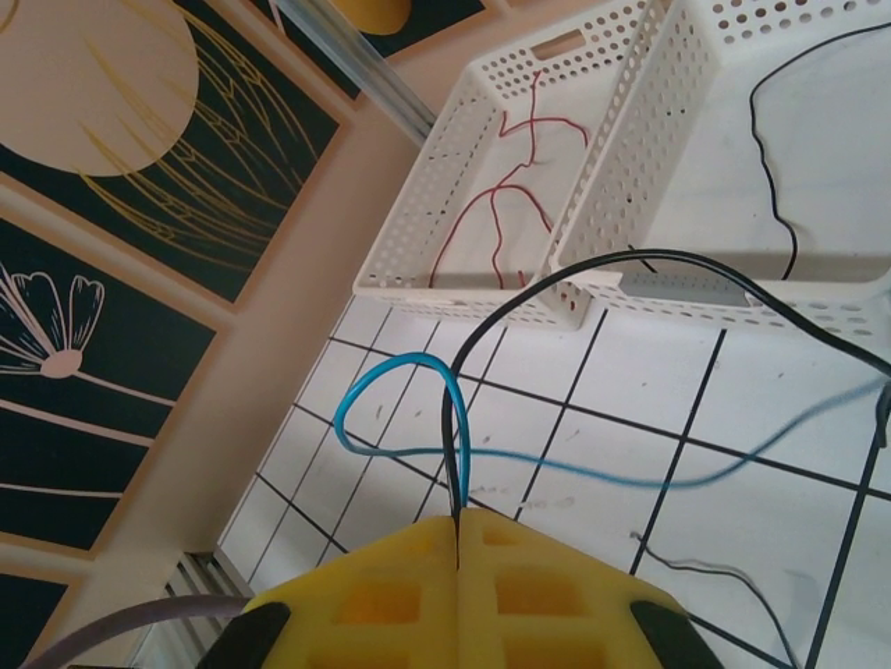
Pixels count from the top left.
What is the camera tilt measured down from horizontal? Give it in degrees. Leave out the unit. 37
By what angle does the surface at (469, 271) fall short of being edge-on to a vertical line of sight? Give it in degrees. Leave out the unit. 90
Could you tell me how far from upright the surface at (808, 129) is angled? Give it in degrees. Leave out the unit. 89
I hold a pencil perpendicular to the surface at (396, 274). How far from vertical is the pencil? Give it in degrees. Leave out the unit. 89
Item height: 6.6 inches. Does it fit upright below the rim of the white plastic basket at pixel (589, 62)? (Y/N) N
